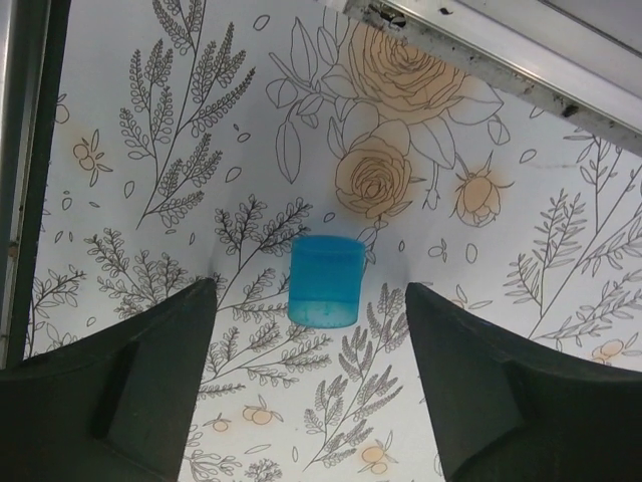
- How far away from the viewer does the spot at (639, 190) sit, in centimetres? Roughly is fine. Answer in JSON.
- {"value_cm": 14}
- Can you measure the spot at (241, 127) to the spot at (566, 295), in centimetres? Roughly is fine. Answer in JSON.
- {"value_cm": 14}
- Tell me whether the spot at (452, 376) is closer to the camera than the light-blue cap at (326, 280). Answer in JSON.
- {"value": true}
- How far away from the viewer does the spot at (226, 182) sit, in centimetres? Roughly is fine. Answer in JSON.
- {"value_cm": 14}
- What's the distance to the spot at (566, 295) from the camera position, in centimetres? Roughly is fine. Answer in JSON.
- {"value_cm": 16}
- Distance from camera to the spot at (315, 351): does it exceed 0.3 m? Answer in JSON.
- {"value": false}
